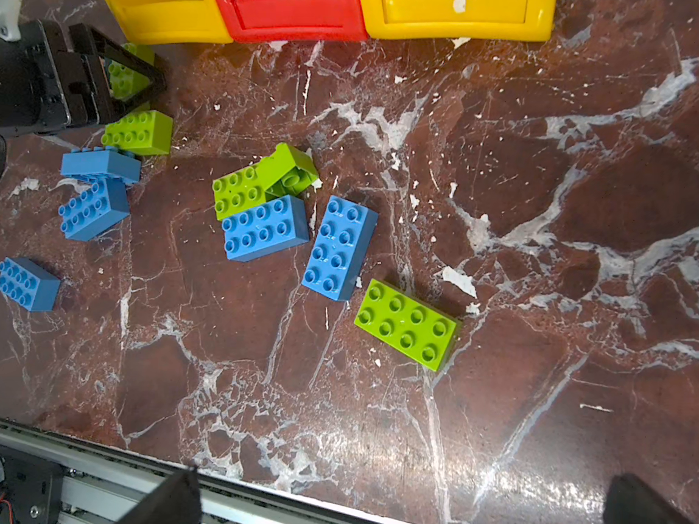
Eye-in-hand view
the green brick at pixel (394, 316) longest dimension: 6 cm.
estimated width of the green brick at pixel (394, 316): 3 cm.
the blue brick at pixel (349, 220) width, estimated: 4 cm.
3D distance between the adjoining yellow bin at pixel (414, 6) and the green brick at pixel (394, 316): 18 cm.
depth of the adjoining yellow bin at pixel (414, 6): 26 cm.
